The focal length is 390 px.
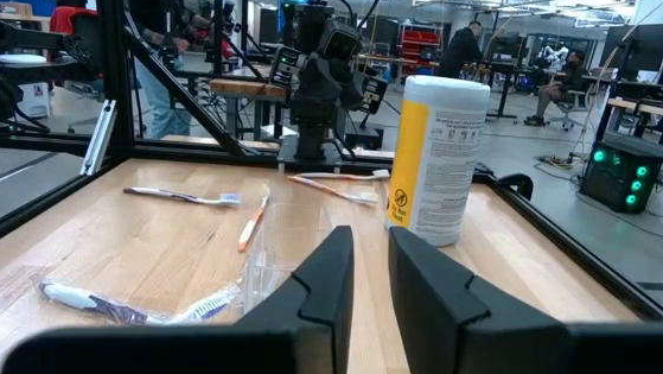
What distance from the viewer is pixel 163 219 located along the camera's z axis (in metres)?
0.517

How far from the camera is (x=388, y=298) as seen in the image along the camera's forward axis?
0.397 m

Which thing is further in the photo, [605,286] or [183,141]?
[183,141]

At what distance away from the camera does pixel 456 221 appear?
1.646 ft

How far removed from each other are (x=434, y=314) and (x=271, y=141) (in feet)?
2.839

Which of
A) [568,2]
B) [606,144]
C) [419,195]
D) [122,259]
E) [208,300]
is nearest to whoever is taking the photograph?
[208,300]

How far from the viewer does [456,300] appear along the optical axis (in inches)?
2.56

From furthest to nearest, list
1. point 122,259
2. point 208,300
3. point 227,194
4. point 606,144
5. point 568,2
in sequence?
point 568,2 > point 606,144 > point 227,194 > point 122,259 > point 208,300

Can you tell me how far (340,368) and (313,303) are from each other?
0.047 ft

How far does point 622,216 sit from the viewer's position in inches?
120.13

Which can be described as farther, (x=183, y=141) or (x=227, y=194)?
(x=183, y=141)

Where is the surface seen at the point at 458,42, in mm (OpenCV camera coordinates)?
(1630, -1859, 4849)

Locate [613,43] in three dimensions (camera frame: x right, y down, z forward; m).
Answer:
(2.694, -1.369, 3.554)

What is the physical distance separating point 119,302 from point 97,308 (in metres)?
0.017

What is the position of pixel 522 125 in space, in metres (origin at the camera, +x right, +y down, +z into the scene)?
(2.750, -0.890, 5.448)

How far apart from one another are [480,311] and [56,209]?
602 millimetres

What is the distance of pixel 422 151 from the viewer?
46.8 cm

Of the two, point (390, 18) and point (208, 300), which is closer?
point (208, 300)

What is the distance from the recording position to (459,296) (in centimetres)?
6.7

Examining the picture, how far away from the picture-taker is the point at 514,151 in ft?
14.557

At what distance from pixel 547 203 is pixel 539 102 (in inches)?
104.29

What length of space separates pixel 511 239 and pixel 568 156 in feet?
14.977

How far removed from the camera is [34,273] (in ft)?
1.268
